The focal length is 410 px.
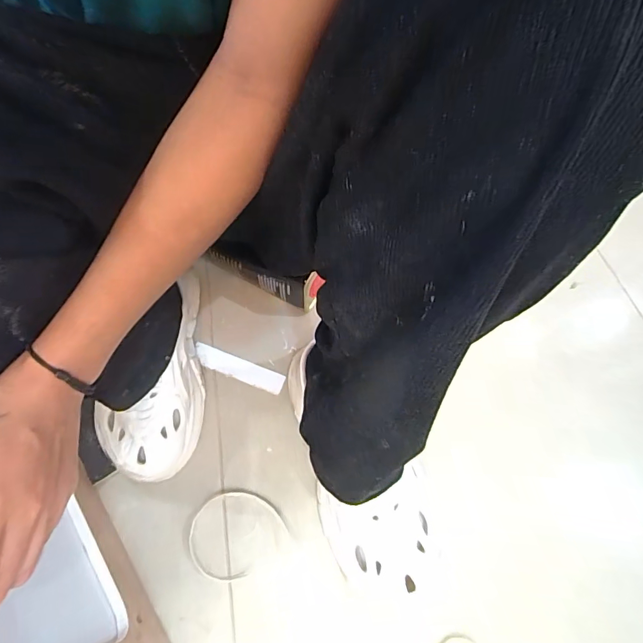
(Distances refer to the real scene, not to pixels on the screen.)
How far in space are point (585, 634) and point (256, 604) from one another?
0.338 meters

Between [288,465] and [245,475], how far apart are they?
0.048 metres

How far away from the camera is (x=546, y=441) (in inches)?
20.95

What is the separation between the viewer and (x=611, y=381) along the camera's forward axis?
537 millimetres

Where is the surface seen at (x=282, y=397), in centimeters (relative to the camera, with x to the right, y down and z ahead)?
(-4.8, 8.9, 50.7)

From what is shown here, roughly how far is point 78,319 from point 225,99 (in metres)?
0.159

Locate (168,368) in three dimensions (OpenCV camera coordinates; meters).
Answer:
(-0.161, 0.047, 0.438)

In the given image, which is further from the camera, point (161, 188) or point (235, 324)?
point (235, 324)

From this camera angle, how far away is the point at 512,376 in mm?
558

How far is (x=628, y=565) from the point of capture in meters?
0.466

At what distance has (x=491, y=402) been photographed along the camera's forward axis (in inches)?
22.17

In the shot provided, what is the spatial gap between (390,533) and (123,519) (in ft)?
0.888

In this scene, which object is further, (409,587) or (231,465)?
(231,465)

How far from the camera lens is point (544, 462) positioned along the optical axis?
0.527 metres

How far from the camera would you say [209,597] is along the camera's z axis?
42.1 cm

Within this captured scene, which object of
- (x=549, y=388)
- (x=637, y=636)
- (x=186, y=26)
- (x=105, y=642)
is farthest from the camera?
(x=549, y=388)

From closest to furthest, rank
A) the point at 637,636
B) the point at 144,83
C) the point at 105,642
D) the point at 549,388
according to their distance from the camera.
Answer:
the point at 144,83
the point at 105,642
the point at 637,636
the point at 549,388

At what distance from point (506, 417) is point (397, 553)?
0.248 meters

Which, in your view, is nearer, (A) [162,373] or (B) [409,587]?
(B) [409,587]

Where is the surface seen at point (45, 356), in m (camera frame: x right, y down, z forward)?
(-0.171, 0.020, 0.256)

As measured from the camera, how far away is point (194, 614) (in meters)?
0.414

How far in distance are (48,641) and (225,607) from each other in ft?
0.483

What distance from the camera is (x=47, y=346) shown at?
256 millimetres
